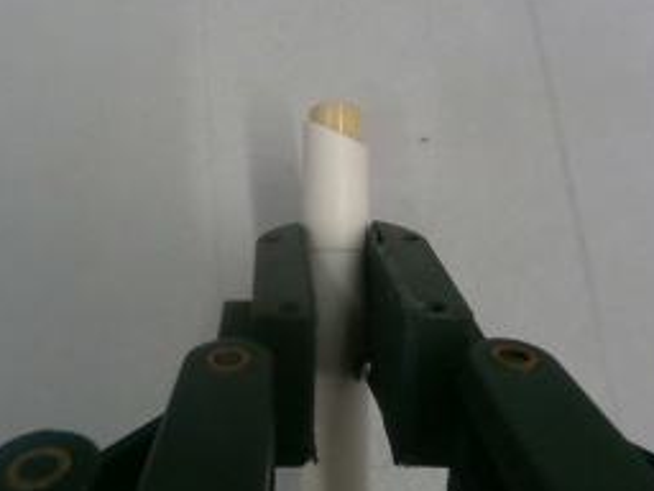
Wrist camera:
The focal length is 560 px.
How much is the distance from the spot at pixel (476, 341) to the white paper-wrapped stick at (338, 190)? Round it. Write numbers in words. -> Three centimetres.
How much is the distance from the spot at pixel (486, 277) to the spot at pixel (387, 400)? Round it. Write numbers in words. -> Seven centimetres.
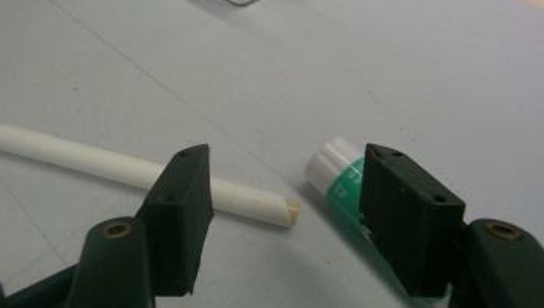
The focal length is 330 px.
How much is the distance from the spot at pixel (462, 77) to the white marker at (135, 170)? Round it. Write numbers in words. -> Twenty-one centimetres.
How much is the distance from the spot at pixel (71, 178) to the spot at pixel (314, 302)? Round it. Write numbers in words. -> Twelve centimetres.
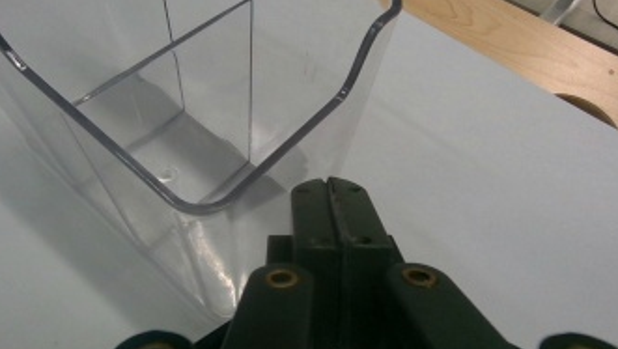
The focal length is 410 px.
How much is the distance from the spot at pixel (256, 101) to the spot at pixel (480, 163)? Round it. Write numbers in words. -> Eleven centimetres.
How much is the distance from the spot at pixel (53, 38) to the spot at pixel (112, 239)? Round it. Write numbers in words. -> Thirteen centimetres.
